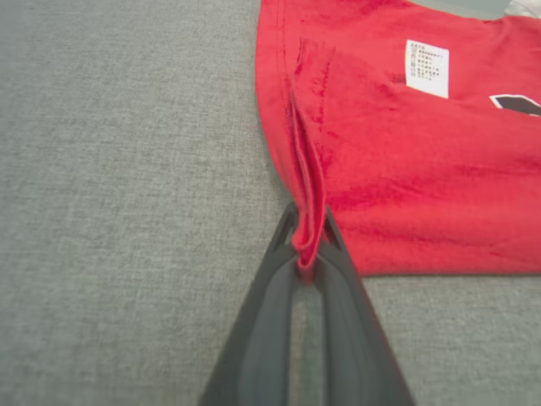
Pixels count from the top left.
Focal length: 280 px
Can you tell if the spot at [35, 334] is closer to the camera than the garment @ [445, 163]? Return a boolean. True
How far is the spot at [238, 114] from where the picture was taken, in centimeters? 13.8 centimeters.
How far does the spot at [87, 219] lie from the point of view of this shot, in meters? 0.107 meters.
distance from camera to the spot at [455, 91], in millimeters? 152 millimeters.
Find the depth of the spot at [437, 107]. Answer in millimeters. 137 millimeters.
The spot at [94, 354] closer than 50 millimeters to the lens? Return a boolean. False
